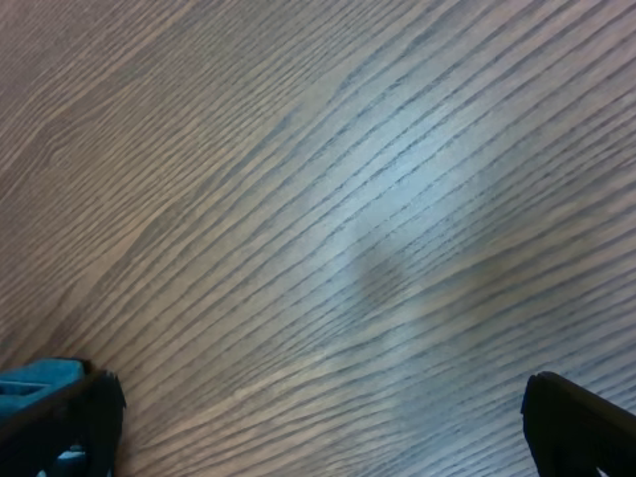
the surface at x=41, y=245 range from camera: 12 inches
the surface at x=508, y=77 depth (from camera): 8 inches
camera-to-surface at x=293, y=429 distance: 10 inches
